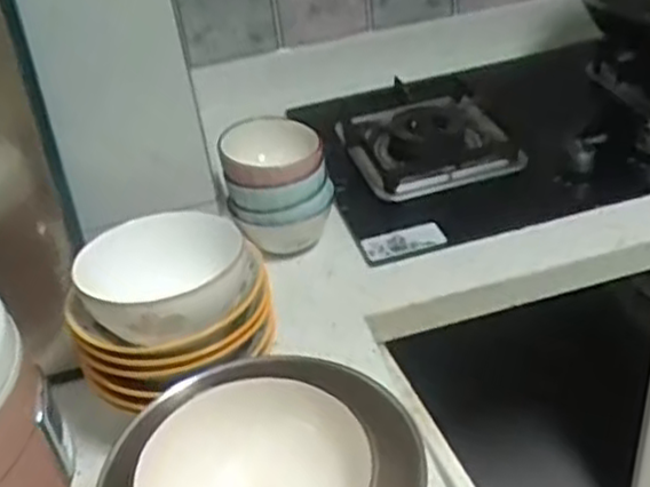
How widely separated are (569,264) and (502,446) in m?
0.635

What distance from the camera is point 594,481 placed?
1.524 metres

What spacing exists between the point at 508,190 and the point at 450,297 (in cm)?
22.8

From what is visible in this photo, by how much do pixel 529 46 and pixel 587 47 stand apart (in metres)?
0.104

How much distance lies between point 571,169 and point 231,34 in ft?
1.963

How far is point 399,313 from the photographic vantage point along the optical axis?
0.942m

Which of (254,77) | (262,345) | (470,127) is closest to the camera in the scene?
(262,345)

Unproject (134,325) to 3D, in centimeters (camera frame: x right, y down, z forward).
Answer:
(-15.9, 6.8, 70.2)

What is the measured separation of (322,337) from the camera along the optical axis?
34.51 inches

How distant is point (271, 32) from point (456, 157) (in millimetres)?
413

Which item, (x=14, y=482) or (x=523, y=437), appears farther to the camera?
(x=523, y=437)

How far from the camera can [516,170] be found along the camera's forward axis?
110.5 cm

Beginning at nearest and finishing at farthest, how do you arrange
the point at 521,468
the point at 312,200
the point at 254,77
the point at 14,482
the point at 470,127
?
the point at 14,482
the point at 312,200
the point at 470,127
the point at 254,77
the point at 521,468

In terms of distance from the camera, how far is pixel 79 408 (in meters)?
0.869

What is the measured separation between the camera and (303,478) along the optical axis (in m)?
0.666

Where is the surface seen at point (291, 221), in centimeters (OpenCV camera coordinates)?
(-3.9, -2.6, 96.3)

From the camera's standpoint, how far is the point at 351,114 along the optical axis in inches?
48.74

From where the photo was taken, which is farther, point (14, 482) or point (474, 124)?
point (474, 124)

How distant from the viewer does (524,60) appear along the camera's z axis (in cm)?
139.6

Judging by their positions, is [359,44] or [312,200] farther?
[359,44]

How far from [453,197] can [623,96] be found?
0.441m

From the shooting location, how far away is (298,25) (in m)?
1.380

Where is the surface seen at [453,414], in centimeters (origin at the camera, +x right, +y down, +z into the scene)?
(23.6, 31.4, 152.9)
